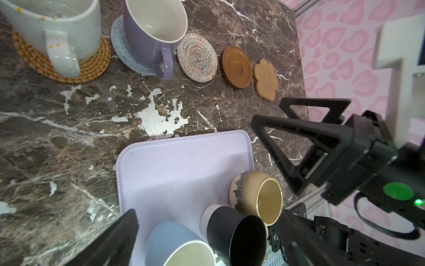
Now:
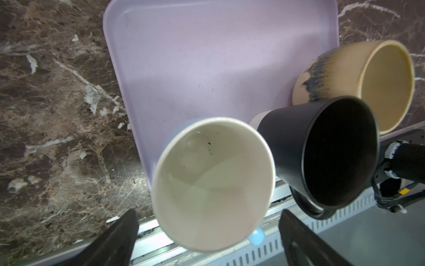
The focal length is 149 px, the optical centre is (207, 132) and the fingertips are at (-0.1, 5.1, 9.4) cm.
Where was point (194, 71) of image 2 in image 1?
[169, 182]
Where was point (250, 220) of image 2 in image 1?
out of view
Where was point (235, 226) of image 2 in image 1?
out of view
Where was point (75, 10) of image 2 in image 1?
[96, 149]
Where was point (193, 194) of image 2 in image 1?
out of view
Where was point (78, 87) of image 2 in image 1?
[84, 201]
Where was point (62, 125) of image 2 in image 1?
[63, 234]
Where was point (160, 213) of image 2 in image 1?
out of view
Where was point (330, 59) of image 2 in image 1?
[245, 182]
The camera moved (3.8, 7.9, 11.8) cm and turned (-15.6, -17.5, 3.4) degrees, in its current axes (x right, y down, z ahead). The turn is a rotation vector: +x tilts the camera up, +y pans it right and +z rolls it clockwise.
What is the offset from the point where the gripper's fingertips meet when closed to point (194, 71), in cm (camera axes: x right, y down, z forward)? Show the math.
In image 1: (169, 182)
Lens distortion: small, but non-square pixels can throw off triangulation
Depth by eye ≈ 18.3 cm
Right of the camera ≈ -1.5 cm
Down from the camera ≈ -7.0 cm
Offset = (right, down, depth) - fingertips = (-1.5, -7.0, 18.3) - (-0.1, 5.1, 9.4) = (-1.4, -12.1, 8.9) cm
Between the fingers? no
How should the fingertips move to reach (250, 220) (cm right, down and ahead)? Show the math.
In image 1: out of view, so can't triangulate
Depth by eye ≈ 10.2 cm
Right of the camera ≈ 3.0 cm
Down from the camera ≈ 5.6 cm
Offset = (right, down, depth) - fingertips = (3.0, 5.6, 10.2) - (-0.1, 5.1, 9.4) = (3.1, 0.5, 0.8) cm
Between the fingers? maybe
